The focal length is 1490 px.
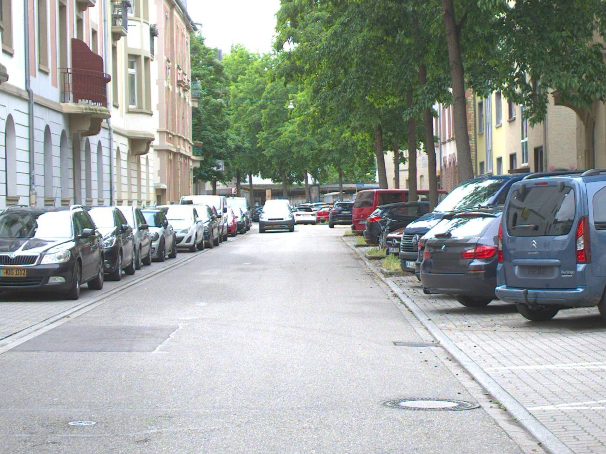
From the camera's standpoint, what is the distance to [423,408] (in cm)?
1157

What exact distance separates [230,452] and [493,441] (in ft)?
5.81

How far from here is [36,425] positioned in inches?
414

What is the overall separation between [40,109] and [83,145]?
657cm

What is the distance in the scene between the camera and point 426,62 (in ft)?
132

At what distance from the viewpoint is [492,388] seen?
13.0m

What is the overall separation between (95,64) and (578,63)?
711 inches

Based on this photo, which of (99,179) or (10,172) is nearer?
(10,172)

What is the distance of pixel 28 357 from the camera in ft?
51.0

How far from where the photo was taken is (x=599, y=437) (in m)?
9.92

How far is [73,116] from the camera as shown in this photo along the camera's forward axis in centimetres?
4175

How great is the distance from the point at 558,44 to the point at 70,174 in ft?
51.6

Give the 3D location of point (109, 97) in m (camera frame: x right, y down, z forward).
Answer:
(-5.70, -3.79, 44.26)

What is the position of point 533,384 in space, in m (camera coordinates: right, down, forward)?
(2.01, 1.36, 12.99)

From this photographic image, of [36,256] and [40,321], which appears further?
[36,256]

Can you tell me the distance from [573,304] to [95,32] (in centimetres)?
3205

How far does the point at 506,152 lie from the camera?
64.2 metres

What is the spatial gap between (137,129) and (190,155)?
66.1 feet

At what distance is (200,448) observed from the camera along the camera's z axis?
9.54 meters

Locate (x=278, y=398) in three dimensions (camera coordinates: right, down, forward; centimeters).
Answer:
(-20, 138, 1212)

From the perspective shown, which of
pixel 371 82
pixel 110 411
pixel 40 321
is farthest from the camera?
pixel 371 82

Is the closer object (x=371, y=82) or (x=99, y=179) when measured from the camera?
(x=371, y=82)

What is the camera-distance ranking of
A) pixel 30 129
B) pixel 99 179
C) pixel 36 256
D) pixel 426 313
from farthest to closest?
pixel 99 179
pixel 30 129
pixel 36 256
pixel 426 313
